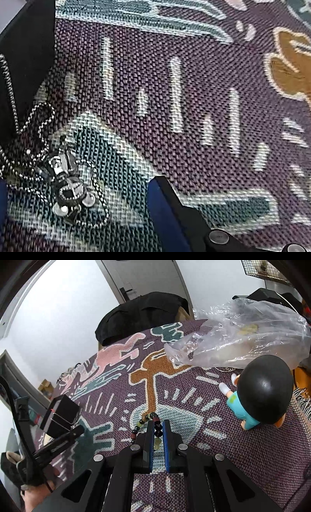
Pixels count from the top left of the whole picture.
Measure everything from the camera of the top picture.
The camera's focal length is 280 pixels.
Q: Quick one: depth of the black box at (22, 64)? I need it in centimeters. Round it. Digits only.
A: 11
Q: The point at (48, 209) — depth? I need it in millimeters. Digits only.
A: 115
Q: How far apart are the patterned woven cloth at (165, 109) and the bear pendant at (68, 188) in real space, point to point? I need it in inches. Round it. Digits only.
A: 3
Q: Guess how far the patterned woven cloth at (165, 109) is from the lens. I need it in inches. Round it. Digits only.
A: 7
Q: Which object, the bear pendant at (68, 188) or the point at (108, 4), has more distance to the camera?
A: point at (108, 4)
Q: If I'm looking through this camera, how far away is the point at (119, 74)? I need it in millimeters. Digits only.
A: 171
